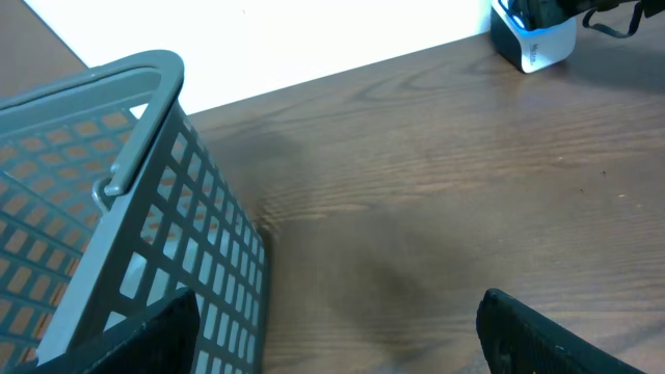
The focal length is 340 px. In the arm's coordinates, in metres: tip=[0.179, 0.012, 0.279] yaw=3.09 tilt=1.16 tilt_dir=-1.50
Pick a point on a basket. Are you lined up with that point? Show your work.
Basket: pixel (179, 252)
Spot straight below the gripper: below the picture
Gap right in the picture ~ -0.144 m
Gap up in the picture ~ 0.086 m
Picture right, in the arm's axes = (cos(yaw), sin(yaw)) = (cos(3.09), sin(3.09)) = (-0.999, 0.052)
Picture up, in the arm's axes = (-sin(yaw), cos(yaw)) = (-0.052, -0.999)
Move = gap right * picture right + gap up * picture up = -0.144 * (-0.999, 0.052) + 0.086 * (-0.052, -0.999) = (0.139, -0.093) m
New position = tip + move = (0.179, 0.012) + (0.139, -0.093) = (0.318, -0.081) m
Distance to move = sqrt(0.139**2 + (-0.093)**2) = 0.167 m
Lined up (within 0.02 m)? 0.167 >= 0.02, so no
